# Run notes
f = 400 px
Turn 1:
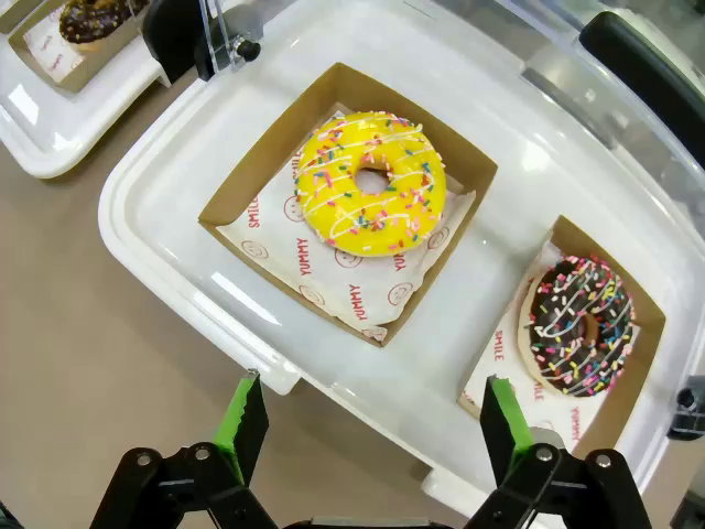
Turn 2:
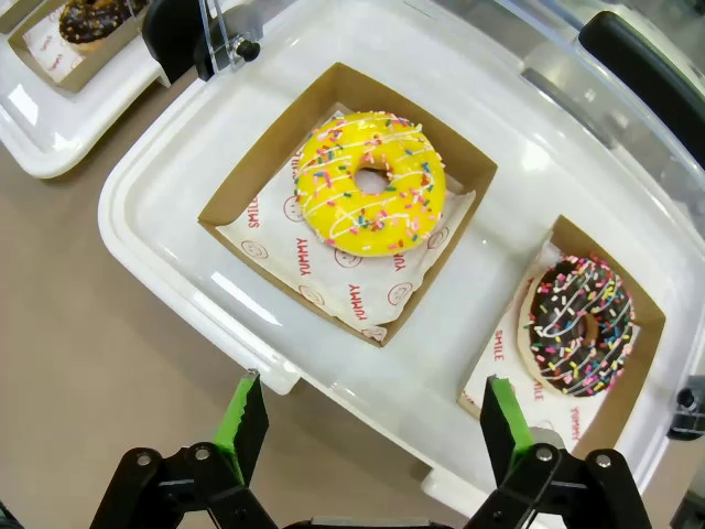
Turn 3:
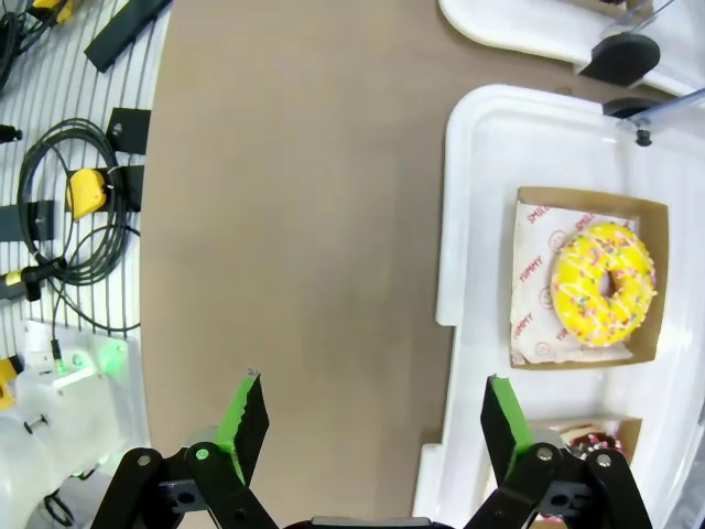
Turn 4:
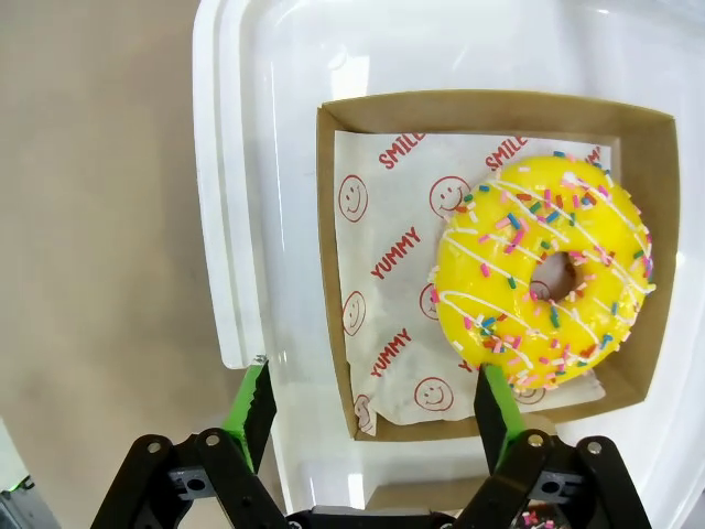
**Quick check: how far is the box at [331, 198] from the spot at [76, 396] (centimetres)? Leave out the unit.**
21.3

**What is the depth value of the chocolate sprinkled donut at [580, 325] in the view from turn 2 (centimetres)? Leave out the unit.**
22.5

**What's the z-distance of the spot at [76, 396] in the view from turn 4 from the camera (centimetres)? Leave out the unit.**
20.8

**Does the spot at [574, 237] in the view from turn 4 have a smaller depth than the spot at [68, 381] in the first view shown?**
yep

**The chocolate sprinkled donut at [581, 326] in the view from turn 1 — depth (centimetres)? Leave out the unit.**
22.6

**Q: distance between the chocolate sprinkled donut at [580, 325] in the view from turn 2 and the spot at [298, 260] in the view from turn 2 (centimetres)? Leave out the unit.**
18.5

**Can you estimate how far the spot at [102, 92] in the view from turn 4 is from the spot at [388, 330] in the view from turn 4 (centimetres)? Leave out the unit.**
18.3

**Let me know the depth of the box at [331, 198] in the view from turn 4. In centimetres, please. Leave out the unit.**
14.3

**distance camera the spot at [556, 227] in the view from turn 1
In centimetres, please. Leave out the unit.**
25.1

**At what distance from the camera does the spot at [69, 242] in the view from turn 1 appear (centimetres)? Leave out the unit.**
24.0

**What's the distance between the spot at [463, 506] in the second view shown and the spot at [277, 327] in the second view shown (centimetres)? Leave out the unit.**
16.4

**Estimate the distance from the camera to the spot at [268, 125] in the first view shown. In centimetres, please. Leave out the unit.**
26.3

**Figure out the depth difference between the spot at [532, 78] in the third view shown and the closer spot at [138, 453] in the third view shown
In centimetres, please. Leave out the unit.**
18.9

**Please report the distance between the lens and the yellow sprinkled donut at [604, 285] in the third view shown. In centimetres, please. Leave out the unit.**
27.4

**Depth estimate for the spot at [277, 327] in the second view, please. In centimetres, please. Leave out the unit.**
24.2

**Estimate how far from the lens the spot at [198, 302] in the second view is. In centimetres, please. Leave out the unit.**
22.1

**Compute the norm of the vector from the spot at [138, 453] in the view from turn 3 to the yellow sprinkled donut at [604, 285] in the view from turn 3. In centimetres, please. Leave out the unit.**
31.8

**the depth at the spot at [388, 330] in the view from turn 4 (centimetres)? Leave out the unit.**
17.5

